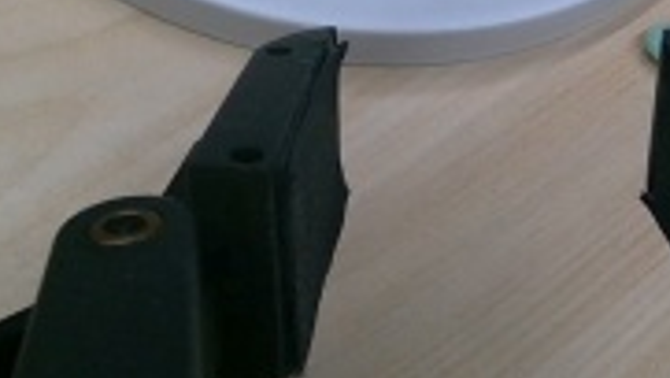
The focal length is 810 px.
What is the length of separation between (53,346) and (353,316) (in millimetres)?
92

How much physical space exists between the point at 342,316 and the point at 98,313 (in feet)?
0.289

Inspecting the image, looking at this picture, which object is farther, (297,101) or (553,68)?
(553,68)

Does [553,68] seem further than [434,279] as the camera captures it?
Yes

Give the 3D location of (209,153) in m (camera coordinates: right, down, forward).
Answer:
(-0.012, -0.004, 0.082)

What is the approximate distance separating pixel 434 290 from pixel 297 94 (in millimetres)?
73

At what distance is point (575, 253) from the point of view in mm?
160

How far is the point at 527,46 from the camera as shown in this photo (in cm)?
17.6

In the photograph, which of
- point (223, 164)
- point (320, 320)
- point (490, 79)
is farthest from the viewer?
point (490, 79)

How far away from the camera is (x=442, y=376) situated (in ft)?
0.491

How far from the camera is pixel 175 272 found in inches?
2.82

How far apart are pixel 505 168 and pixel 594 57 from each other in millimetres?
38

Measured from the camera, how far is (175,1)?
168 millimetres

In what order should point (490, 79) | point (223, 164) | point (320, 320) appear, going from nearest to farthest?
1. point (223, 164)
2. point (320, 320)
3. point (490, 79)

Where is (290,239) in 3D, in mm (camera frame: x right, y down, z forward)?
(-4, 5, 83)

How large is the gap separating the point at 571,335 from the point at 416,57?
65 millimetres

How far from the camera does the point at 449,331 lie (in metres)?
0.152

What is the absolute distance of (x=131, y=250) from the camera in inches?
2.95

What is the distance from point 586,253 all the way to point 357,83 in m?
0.059

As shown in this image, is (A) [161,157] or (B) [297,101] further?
(A) [161,157]

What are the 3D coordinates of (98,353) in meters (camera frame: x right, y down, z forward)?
(-0.017, 0.012, 0.064)

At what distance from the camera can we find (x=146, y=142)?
16.4 cm

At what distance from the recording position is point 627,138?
171 mm
